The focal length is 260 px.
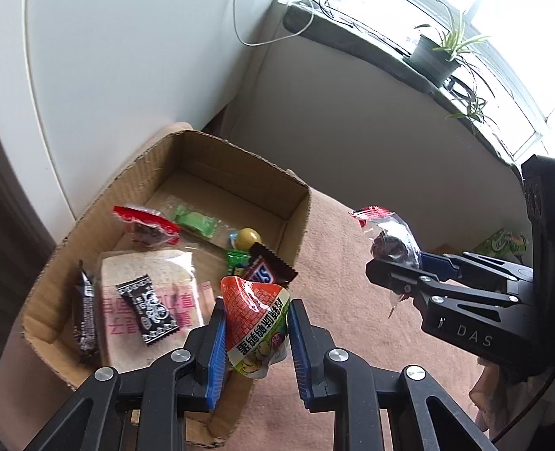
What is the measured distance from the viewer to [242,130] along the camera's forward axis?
0.801 metres

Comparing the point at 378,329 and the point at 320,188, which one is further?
the point at 320,188

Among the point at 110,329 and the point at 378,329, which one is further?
the point at 378,329

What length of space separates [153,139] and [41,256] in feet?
0.738

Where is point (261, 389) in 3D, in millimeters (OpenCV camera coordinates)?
(-12, 146, 197)

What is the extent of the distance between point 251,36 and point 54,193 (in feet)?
1.811

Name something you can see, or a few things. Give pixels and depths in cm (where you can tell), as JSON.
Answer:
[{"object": "red-edged fruit packet", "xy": [144, 226], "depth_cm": 18.3}, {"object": "green packet", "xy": [195, 221], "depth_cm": 25.6}, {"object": "open cardboard box", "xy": [297, 229], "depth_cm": 25.4}, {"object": "yellow ball candy", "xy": [249, 236]}, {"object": "wrapped sandwich", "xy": [121, 339], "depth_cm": 14.5}]

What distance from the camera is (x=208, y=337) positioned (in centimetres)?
8.5

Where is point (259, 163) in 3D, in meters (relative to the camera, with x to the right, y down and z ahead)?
(-0.019, -0.067, 0.272)

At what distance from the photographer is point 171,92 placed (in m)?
0.323

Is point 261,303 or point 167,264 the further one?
point 167,264

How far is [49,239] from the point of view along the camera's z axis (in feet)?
0.589

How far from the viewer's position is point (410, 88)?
552mm

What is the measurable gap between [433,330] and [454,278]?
0.086 m

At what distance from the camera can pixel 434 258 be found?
0.172m

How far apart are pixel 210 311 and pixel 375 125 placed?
2.230ft

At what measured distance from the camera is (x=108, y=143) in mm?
234

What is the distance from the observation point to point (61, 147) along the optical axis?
6.26 inches
